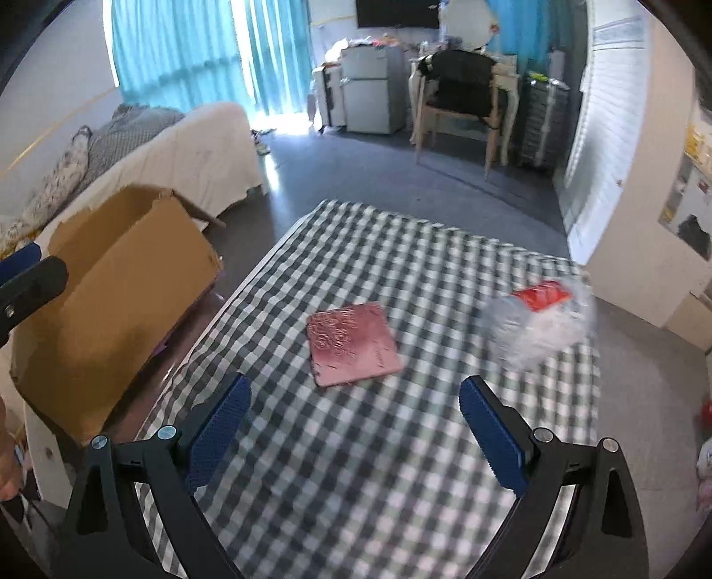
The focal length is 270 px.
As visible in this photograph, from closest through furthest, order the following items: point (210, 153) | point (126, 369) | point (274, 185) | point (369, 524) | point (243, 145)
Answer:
point (369, 524), point (126, 369), point (210, 153), point (243, 145), point (274, 185)

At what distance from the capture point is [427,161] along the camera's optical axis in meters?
1.595

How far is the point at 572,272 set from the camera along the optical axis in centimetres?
23.6

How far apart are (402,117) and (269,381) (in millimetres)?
2476

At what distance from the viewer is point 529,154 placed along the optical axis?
4.795 ft

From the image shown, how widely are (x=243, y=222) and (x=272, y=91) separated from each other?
7.698 ft

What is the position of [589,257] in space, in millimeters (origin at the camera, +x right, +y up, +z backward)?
(904, 160, -765)

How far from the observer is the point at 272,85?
237.2 cm

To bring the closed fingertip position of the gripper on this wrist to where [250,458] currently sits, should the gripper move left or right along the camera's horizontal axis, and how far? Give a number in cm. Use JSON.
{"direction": "left", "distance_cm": 7.7}

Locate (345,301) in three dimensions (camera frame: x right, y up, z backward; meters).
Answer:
(-0.009, -0.002, -0.256)

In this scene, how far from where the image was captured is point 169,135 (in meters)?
0.819

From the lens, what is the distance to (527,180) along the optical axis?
4.758 feet

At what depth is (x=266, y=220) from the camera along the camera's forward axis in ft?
4.279

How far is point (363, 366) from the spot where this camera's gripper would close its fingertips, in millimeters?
78

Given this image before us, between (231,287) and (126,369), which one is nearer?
(126,369)

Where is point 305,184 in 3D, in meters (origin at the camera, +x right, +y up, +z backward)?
(-0.298, 0.684, -1.520)

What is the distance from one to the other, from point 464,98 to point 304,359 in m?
1.523

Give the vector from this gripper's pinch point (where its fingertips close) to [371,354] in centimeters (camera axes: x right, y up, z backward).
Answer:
(1.1, -0.7, -8.3)

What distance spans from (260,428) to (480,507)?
0.168m

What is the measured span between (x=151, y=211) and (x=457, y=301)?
31.2 centimetres

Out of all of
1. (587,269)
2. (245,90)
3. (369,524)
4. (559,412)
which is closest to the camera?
(369,524)

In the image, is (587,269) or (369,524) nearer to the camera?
(369,524)

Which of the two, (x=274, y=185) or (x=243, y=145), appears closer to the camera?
(x=243, y=145)

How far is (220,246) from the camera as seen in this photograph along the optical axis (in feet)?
3.971

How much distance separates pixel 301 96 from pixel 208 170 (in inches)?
83.77

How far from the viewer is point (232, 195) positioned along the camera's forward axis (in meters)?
1.236

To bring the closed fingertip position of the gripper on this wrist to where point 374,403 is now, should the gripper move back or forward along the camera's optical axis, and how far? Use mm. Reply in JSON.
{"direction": "forward", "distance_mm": 63}
